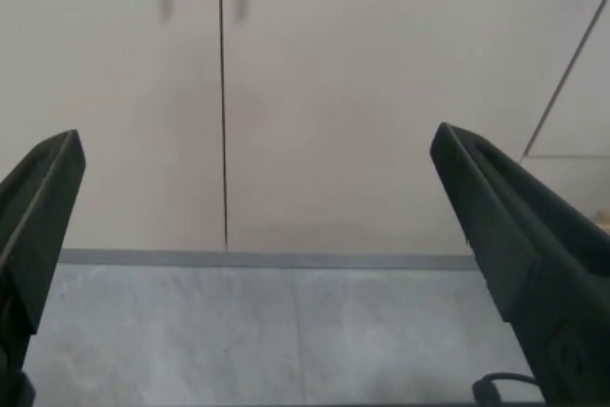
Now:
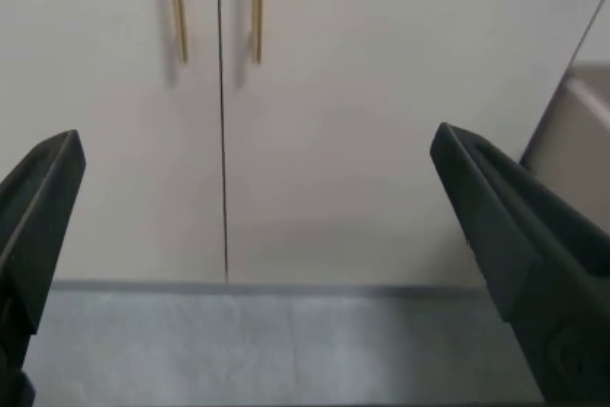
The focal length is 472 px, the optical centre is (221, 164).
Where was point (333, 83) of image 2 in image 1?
[343, 17]
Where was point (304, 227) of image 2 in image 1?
[309, 187]
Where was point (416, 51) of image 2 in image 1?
out of view
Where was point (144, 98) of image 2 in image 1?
[137, 35]
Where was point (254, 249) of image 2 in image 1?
[256, 212]
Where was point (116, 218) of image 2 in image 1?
[109, 177]
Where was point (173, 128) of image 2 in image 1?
[169, 71]
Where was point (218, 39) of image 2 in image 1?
out of view
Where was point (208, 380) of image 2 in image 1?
[206, 353]
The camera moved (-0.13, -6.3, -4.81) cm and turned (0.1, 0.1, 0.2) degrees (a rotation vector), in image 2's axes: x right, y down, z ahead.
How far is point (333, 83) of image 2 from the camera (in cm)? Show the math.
Same point in image 1: (343, 17)
Lens distortion: small
Without the rotation = (343, 17) rotated by (-0.1, -0.1, -0.2) degrees = (342, 18)
Disparity in y = 18 - 83 = -65 px
Pixels from centre = 18 - 164 = -146 px
Depth = (focal length × move down - pixels from centre × move ahead) / disparity = (472 × (-6.3) - (-146) × (-4.81)) / (-65) = (-2973.6 - 702.26) / (-65) = -3675.86 / (-65) = 56.6 cm
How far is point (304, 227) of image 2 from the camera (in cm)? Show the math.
Same point in image 1: (309, 187)
Lens distortion: small
Without the rotation = (309, 187) rotated by (-0.1, -0.1, -0.2) degrees = (308, 188)
Disparity in y = 188 - 227 = -39 px
Pixels from centre = 188 - 164 = 24 px
Depth = (focal length × move down - pixels from centre × move ahead) / disparity = (472 × (-6.3) - 24 × (-4.81)) / (-39) = (-2973.6 - (-115.44)) / (-39) = -2858.16 / (-39) = 73.3 cm
